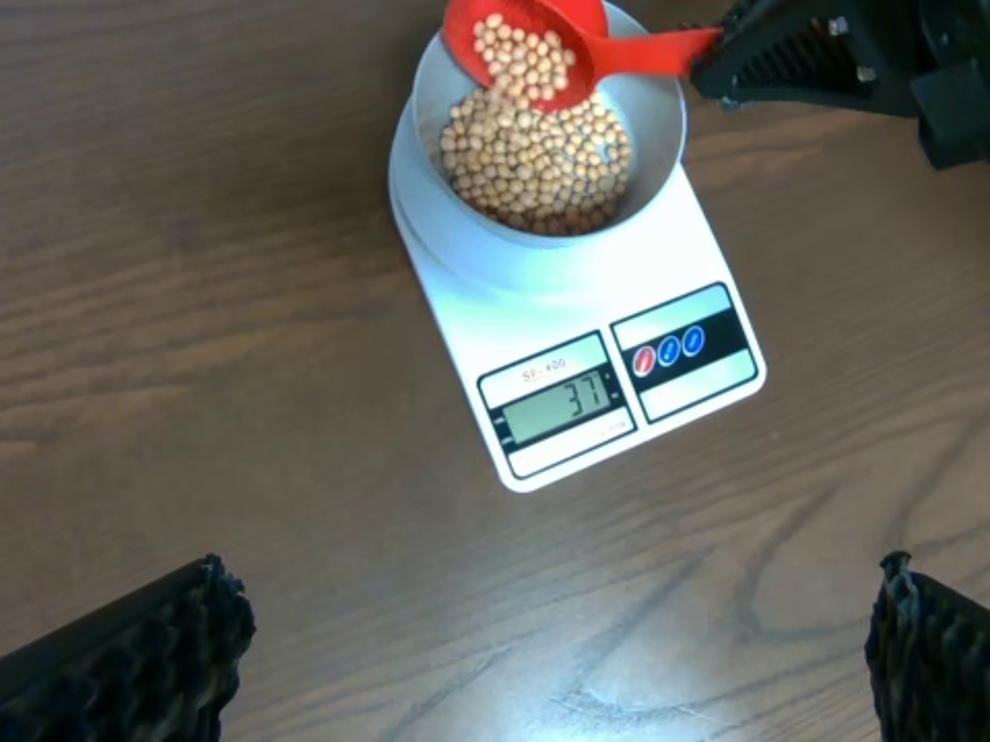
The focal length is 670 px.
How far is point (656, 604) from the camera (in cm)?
34.7
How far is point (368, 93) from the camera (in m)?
0.366
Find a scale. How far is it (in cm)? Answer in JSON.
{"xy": [597, 332], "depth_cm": 34.3}
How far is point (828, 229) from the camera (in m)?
0.395
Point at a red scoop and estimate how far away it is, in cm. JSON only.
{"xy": [663, 52], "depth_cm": 24.2}
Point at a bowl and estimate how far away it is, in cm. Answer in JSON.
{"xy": [644, 99], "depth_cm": 32.0}
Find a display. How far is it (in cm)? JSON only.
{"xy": [574, 398], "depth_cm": 33.9}
